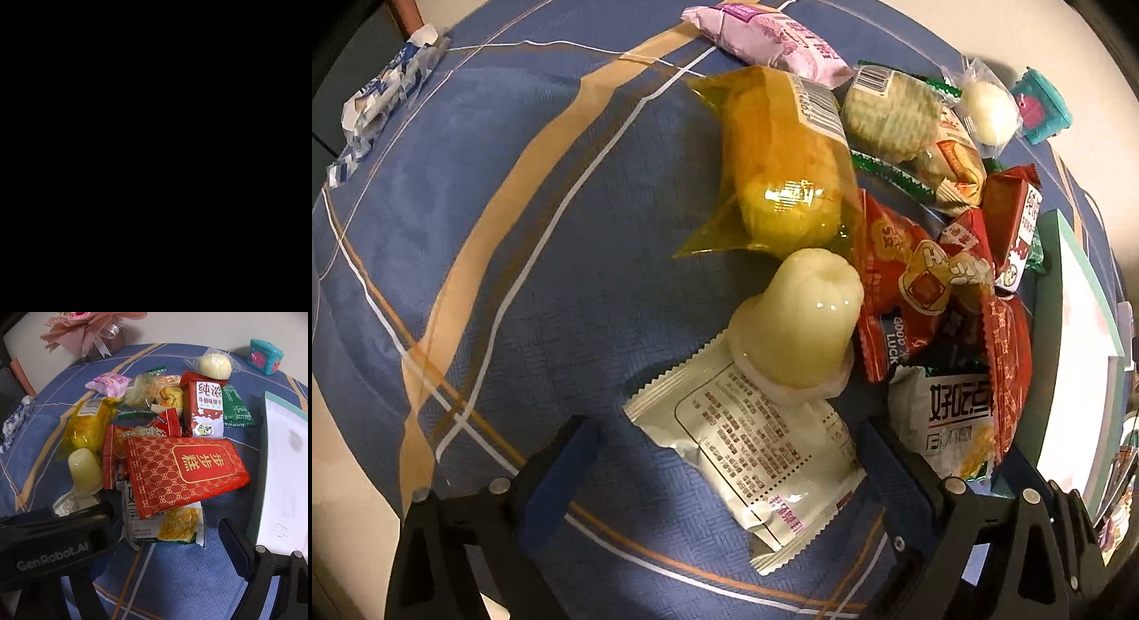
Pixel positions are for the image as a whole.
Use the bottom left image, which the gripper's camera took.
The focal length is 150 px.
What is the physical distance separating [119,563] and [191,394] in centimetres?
18.1

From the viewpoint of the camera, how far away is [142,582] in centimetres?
10.1

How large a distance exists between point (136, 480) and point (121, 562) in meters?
0.085

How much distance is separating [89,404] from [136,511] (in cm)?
13.7

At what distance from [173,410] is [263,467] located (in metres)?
0.111

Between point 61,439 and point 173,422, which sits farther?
point 61,439

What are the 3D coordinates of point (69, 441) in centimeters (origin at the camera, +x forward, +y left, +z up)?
(14.5, 9.7, 3.0)

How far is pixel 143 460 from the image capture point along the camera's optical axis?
0.333 ft

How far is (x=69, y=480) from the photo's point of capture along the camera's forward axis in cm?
16.7

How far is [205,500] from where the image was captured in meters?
0.129

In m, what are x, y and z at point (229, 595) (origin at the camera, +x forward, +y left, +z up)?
(0.080, -0.067, -0.119)

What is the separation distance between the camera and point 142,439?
0.109m

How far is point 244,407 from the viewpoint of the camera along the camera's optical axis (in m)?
0.147

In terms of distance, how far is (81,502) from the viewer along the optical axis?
13.2 cm

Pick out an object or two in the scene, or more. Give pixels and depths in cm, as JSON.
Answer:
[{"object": "red-and-white biscuit box", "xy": [205, 406], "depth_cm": 13.4}]

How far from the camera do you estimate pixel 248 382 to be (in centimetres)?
20.6

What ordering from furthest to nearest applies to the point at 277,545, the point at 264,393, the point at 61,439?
the point at 61,439 → the point at 264,393 → the point at 277,545

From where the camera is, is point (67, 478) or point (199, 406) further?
point (67, 478)
